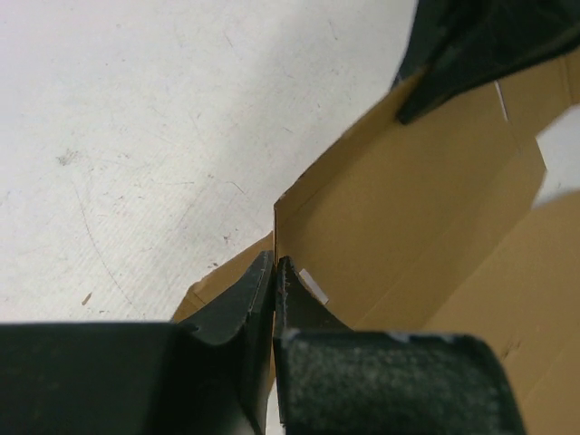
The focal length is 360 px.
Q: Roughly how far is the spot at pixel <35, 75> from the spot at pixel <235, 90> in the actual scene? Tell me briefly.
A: ~7.7 inches
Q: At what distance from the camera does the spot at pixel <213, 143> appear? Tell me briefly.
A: Approximately 12.6 inches.
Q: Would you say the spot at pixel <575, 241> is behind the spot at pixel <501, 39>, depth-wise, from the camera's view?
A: Yes.
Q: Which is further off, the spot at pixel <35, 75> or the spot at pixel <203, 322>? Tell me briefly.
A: The spot at pixel <35, 75>, by depth.
